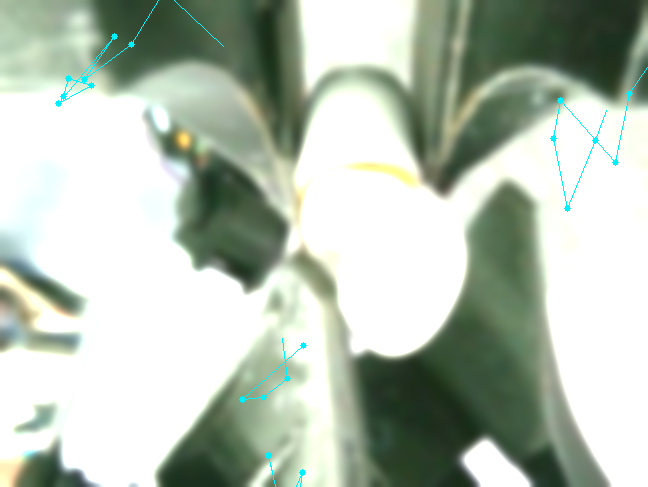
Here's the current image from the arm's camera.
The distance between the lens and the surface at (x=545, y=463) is 0.179 metres.
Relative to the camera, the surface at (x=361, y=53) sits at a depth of 0.462 metres.
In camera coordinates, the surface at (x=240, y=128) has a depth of 0.091 metres.
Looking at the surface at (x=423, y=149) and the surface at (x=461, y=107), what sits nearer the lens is the surface at (x=461, y=107).
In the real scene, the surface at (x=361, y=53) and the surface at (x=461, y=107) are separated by 0.402 metres, point to point.
